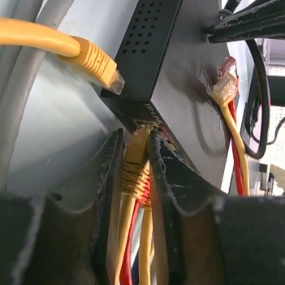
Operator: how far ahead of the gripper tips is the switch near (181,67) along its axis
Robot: 1.6 in
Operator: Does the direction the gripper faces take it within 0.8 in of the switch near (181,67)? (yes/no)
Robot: No
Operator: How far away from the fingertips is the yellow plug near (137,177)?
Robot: 0.8 in
